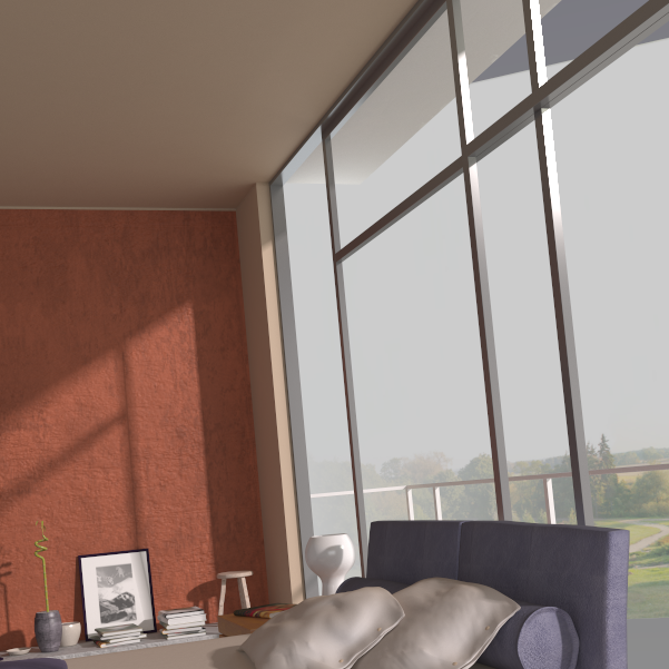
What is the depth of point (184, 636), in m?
6.281
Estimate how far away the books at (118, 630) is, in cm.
618.6
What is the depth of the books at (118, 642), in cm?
617.8
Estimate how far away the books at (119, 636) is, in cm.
618.1
